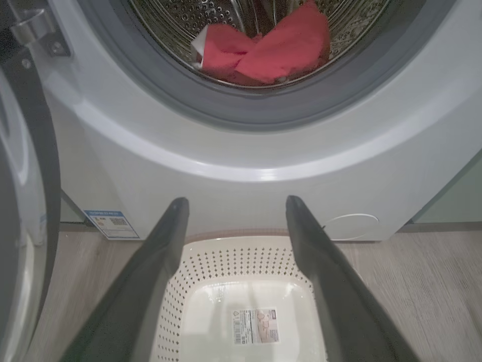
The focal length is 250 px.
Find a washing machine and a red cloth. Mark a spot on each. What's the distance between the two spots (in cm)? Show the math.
Washing machine: at (353, 136), depth ≈ 33.5 cm
Red cloth: at (243, 61), depth ≈ 33.2 cm
Gap across the image ≈ 18.1 cm
Depth gap = 33.5 - 33.2 = 0.3 cm
Distance = √(gap across the image² + depth gap²) = √(18.1² + 0.3²) = 18.1 cm
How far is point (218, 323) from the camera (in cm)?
47.5
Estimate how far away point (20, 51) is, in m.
0.199
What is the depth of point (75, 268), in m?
0.548
